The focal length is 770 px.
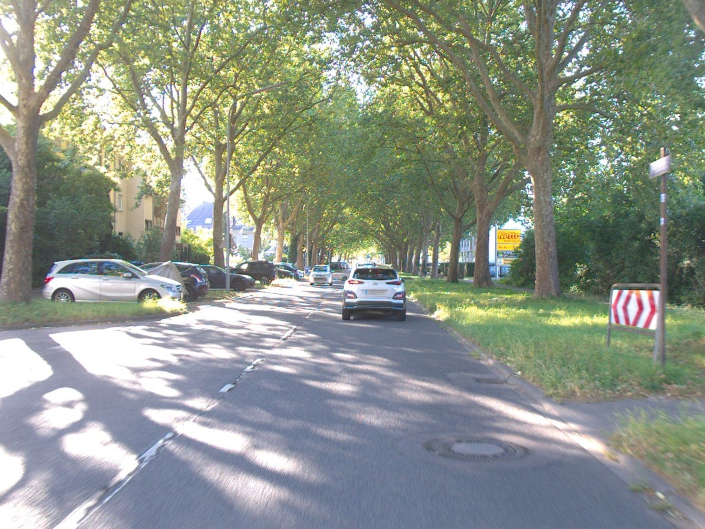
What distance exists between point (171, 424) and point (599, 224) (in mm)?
35760

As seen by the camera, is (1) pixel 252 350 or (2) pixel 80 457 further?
(1) pixel 252 350

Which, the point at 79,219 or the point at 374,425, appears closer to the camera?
the point at 374,425

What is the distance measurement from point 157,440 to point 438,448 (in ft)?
8.14

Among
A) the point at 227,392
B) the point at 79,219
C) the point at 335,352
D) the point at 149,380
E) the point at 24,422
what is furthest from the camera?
the point at 79,219

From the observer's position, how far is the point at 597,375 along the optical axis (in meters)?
9.96

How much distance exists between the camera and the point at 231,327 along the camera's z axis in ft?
62.6

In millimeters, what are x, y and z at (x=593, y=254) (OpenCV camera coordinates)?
(12926, -520, 41088)

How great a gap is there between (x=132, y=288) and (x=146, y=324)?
5748mm

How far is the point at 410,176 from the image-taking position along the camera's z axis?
213ft

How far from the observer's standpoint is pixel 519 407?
28.9ft

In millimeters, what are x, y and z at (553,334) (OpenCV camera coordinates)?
(3991, 1332, 15211)

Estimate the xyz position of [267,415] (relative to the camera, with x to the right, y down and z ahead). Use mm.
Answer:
(-894, 1508, 8141)

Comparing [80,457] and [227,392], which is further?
[227,392]

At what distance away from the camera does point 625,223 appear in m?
36.3

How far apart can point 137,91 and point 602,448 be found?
2973 centimetres

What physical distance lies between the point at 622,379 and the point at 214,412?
505 cm

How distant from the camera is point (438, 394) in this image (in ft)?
32.1

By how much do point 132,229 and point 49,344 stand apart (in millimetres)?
49592

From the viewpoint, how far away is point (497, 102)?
28.0 meters

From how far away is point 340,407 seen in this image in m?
8.64

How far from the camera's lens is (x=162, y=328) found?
1820 cm

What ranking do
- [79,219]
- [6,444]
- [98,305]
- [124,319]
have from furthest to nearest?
[79,219]
[98,305]
[124,319]
[6,444]
